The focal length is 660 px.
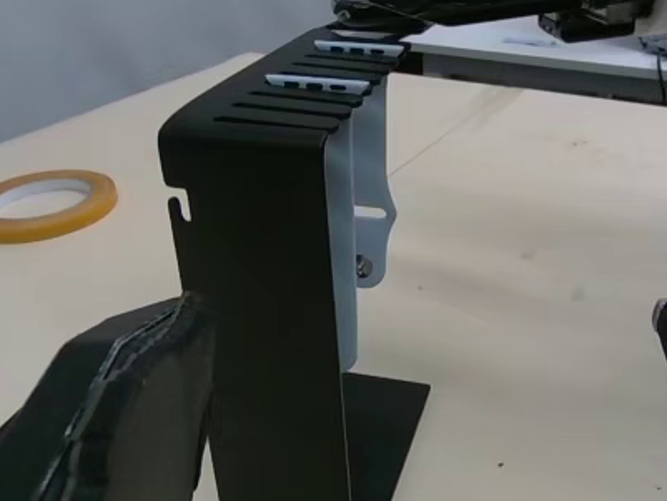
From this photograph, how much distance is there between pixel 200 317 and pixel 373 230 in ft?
0.443

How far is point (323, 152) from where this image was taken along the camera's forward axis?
14.9 cm

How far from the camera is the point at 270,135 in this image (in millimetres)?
153

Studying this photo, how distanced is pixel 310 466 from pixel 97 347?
135mm

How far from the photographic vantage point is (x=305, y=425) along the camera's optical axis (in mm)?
185

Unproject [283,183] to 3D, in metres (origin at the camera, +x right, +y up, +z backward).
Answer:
(-0.012, 0.016, -0.154)

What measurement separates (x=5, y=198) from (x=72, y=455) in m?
0.531

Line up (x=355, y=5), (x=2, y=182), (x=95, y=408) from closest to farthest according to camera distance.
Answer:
(x=95, y=408), (x=355, y=5), (x=2, y=182)

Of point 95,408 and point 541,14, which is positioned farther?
point 541,14

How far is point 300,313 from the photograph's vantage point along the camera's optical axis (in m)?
0.168

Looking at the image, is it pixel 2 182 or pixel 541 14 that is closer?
pixel 541 14

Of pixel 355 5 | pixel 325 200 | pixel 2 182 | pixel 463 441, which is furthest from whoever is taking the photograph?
pixel 2 182

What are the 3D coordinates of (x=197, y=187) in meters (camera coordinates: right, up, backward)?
(-0.034, 0.015, -0.161)

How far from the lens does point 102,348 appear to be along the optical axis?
71 mm

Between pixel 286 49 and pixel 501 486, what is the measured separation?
0.589ft

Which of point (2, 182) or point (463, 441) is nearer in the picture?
point (463, 441)

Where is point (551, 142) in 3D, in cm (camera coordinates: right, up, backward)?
(19.1, 9.6, -56.4)

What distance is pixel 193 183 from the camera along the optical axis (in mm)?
161

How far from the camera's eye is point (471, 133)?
23.39 inches

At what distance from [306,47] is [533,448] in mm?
181

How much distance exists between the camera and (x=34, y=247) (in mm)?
465

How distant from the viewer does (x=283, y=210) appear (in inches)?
6.19

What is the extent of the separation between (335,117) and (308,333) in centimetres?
5.6
